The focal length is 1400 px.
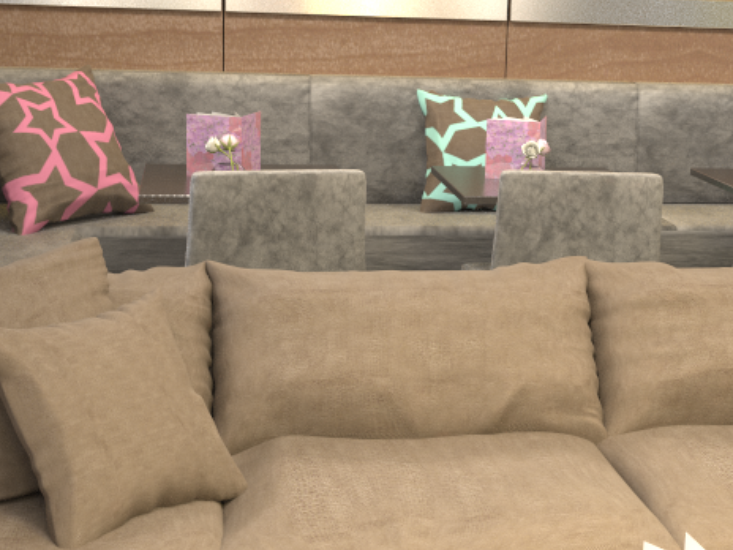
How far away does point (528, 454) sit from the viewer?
7.84 feet

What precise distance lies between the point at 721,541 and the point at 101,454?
0.91m

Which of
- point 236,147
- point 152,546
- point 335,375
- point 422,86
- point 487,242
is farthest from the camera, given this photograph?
point 422,86

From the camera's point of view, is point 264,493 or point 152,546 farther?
point 264,493

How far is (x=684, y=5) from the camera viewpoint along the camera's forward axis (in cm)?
454

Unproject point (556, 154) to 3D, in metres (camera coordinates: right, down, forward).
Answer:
(0.61, -0.39, 4.44)

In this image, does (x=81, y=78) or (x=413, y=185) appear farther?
(x=413, y=185)

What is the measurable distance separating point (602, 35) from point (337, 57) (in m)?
0.88

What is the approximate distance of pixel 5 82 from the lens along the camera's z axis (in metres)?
4.21

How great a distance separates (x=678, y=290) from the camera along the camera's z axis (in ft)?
8.30

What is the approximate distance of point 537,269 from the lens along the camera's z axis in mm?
2589

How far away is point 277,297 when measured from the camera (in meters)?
2.45

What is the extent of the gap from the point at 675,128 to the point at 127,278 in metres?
2.48

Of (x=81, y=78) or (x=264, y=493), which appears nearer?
(x=264, y=493)

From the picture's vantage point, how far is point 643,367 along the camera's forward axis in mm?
2500

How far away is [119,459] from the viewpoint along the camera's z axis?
6.82ft

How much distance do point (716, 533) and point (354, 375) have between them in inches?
26.4

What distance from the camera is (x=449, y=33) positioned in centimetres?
449

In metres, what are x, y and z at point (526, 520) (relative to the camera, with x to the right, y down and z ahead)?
(0.24, 0.37, 2.09)

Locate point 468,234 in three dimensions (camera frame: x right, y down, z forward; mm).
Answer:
(296, -117, 4057)

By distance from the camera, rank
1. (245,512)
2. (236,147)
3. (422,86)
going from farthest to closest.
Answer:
(422,86) > (236,147) > (245,512)

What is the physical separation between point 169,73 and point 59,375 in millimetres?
2328

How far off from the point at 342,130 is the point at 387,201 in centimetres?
27
